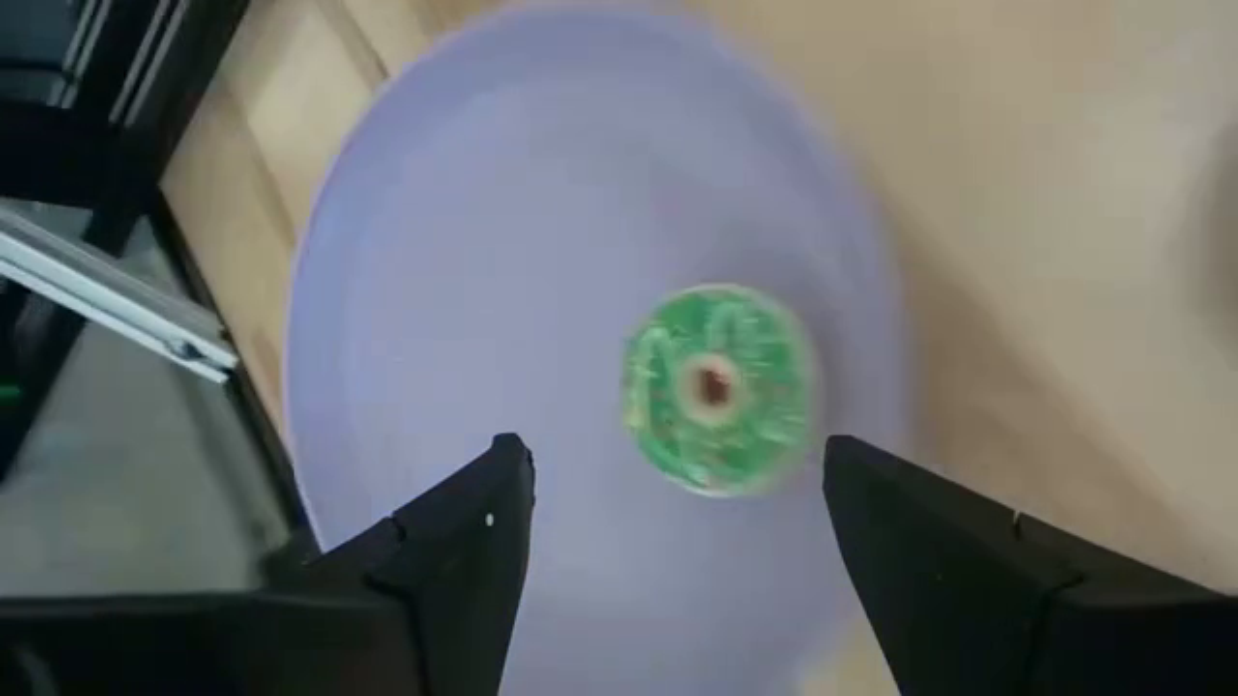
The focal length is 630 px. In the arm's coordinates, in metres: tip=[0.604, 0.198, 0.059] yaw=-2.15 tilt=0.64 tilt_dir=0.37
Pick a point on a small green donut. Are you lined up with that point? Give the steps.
Small green donut: at (720, 387)
Spot straight below the gripper: (759, 431)
Error right in the picture ≈ -0.010 m
Error up in the picture ≈ 0.010 m
Picture right, in the arm's axes = (cos(yaw), sin(yaw)) = (cos(-2.15), sin(-2.15)) = (-0.547, -0.837)
Picture up, in the arm's axes = (-sin(yaw), cos(yaw)) = (0.837, -0.547)
Move = error right · picture right + error up · picture up = -0.010 · (-0.547, -0.837) + 0.010 · (0.837, -0.547) = (0.014, 0.003) m
Target = tip + move = (0.604, 0.198) + (0.014, 0.003) = (0.618, 0.201) m
Length of the move = √(0.014² + 0.003²) = 0.014 m
Lined up (within 0.02 m)? 0.014 < 0.02, so yes
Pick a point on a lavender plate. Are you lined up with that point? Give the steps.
Lavender plate: at (484, 290)
Spot straight below the gripper: (759, 431)
Error right in the picture ≈ -0.090 m
Error up in the picture ≈ 0.037 m
Picture right, in the arm's axes = (cos(yaw), sin(yaw)) = (cos(-2.15), sin(-2.15)) = (-0.547, -0.837)
Picture up, in the arm's axes = (-sin(yaw), cos(yaw)) = (0.837, -0.547)
Move = error right · picture right + error up · picture up = -0.090 · (-0.547, -0.837) + 0.037 · (0.837, -0.547) = (0.080, 0.055) m
Target = tip + move = (0.604, 0.198) + (0.080, 0.055) = (0.684, 0.253) m
Length of the move = √(0.080² + 0.055²) = 0.097 m
Lined up (within 0.02 m)? 0.097 ≥ 0.02, so no
